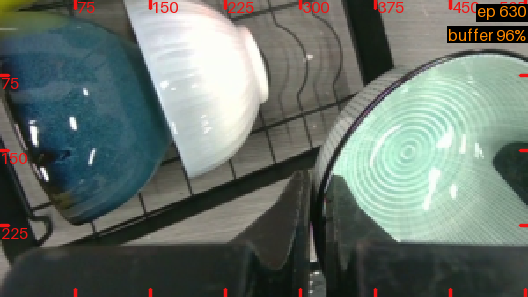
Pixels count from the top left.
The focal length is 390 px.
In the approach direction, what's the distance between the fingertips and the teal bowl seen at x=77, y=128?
Looks like 3.7 cm.

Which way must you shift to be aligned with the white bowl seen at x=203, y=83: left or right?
left

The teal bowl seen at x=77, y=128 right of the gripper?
No.

